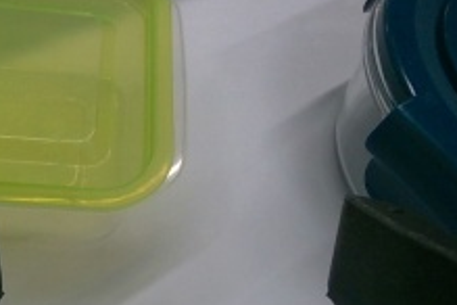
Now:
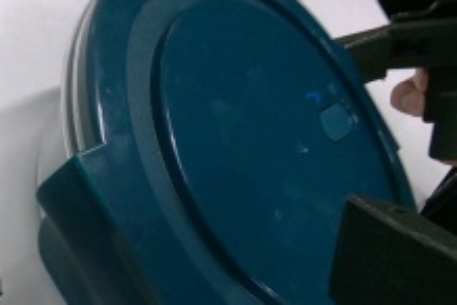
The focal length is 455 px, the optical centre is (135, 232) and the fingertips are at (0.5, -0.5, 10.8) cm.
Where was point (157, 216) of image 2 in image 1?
out of view
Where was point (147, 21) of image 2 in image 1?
[423, 10]
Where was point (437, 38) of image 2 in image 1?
out of view
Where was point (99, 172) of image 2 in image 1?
[416, 115]
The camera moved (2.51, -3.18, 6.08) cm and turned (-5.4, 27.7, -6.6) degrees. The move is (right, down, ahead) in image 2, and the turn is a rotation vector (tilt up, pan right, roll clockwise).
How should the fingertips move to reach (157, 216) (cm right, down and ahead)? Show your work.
Match in image 1: out of view, so can't triangulate
Depth ≈ 10.1 cm
Right of the camera = (x - centre x) · depth / focal length = (157 - 135) · 10.1 / 455 = 0.5 cm
Down from the camera = (y - centre y) · depth / focal length = (216 - 232) · 10.1 / 455 = -0.4 cm
Offset = (right, down, depth) - fingertips = (0.5, -0.4, 10.1) - (0.5, -0.5, 10.8) = (0.0, 0.1, -0.7) cm
Would closing now pinch that exact spot? yes
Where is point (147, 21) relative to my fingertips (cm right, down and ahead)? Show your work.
Match in image 1: (423, 10)
Lens distortion: too large to triangulate
Depth ≈ 12.2 cm
Right of the camera = (x - centre x) · depth / focal length = (147 - 135) · 12.2 / 455 = 0.3 cm
Down from the camera = (y - centre y) · depth / focal length = (21 - 232) · 12.2 / 455 = -5.7 cm
Offset = (right, down, depth) - fingertips = (0.3, -5.7, 12.2) - (0.5, -0.5, 10.8) = (-0.2, -5.2, 1.4) cm
Would closing now pinch that exact spot? no
